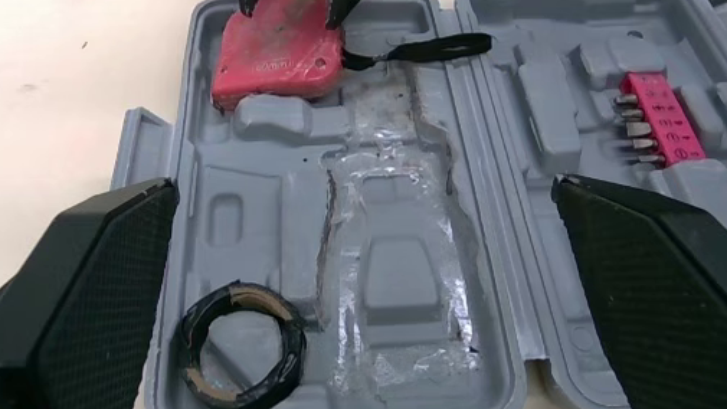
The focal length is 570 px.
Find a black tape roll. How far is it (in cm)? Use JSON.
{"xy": [233, 297], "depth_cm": 20.2}
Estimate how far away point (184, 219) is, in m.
0.221
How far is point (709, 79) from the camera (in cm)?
25.1
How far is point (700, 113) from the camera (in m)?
0.233
